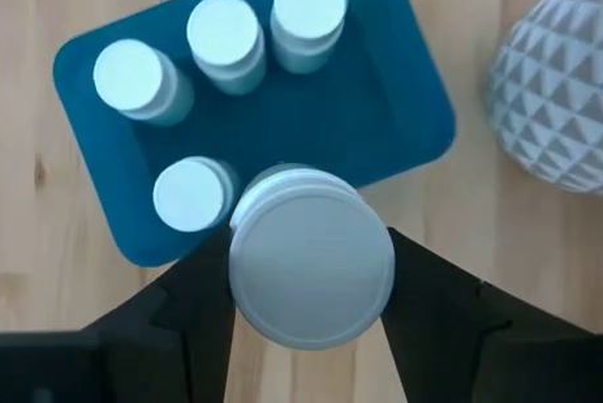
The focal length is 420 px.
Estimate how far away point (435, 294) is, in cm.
7.2
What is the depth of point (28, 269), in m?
0.288
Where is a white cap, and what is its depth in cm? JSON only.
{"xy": [189, 189], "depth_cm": 21.1}
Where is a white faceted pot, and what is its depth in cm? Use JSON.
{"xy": [573, 95], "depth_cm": 18.5}
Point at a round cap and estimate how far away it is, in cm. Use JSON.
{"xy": [310, 265], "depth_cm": 9.1}
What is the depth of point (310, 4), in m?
0.207
